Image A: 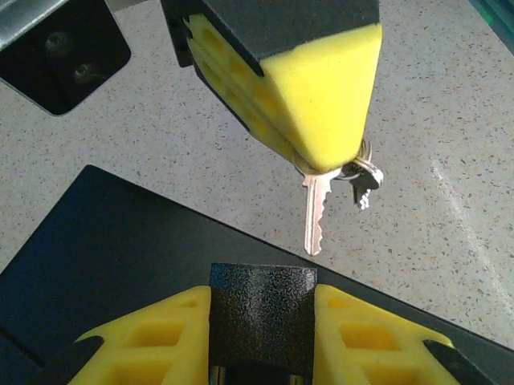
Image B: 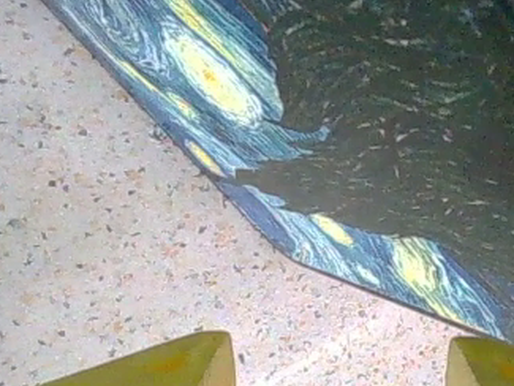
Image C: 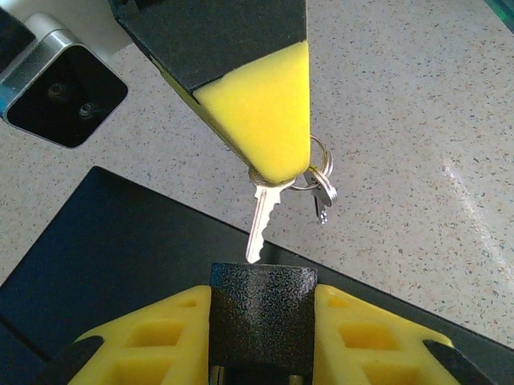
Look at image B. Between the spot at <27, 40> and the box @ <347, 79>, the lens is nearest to the box @ <347, 79>.
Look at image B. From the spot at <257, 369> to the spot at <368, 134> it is 16.8 cm.
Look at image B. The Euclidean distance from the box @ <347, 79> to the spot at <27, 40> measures 14.9 cm.
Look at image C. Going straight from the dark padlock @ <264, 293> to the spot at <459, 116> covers 30.7 cm.
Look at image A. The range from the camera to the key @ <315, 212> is 9.0 cm.
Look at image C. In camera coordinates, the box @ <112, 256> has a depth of 12.3 cm.
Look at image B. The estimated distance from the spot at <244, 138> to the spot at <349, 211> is 3.4 cm.
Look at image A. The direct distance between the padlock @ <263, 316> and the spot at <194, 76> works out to 37.5 cm.
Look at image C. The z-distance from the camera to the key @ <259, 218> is 9.7 cm.
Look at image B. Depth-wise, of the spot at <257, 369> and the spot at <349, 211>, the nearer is the spot at <349, 211>.
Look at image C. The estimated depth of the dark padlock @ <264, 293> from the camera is 8.5 cm.
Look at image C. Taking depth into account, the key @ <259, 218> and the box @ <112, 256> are 6.5 cm apart.
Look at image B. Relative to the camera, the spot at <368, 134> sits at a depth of 10.5 cm.
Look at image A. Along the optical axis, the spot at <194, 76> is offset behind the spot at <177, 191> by 6.7 cm.
